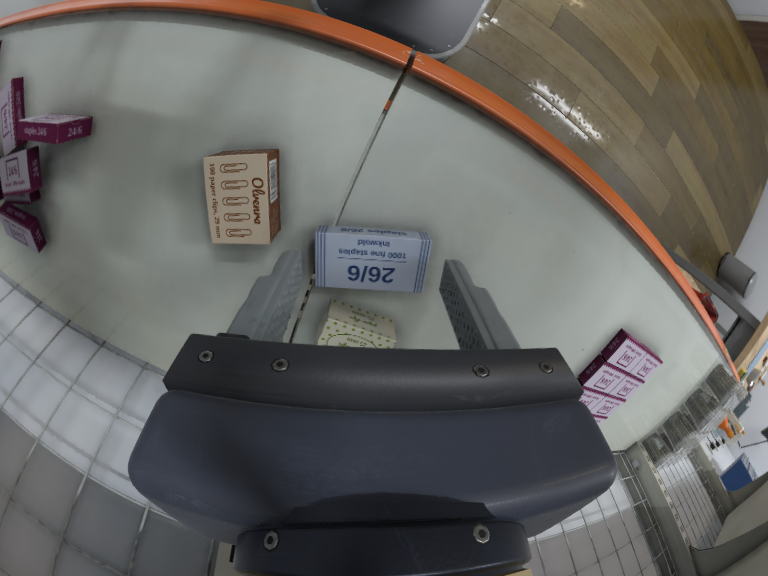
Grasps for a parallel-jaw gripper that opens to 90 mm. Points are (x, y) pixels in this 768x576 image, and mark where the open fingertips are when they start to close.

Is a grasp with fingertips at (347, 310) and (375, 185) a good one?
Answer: No

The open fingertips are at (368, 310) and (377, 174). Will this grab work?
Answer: No

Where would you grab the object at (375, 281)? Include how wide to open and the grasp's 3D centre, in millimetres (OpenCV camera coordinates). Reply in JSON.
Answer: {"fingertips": [[368, 295], [376, 209]], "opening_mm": 57, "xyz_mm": [-7, -20, 180]}

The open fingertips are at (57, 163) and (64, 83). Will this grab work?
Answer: Yes

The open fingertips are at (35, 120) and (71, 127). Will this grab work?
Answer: No

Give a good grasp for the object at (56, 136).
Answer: [[60, 148], [64, 100]]

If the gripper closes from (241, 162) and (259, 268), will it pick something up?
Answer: No

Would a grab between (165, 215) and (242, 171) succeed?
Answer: No

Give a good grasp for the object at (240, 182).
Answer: [[203, 194], [298, 192]]

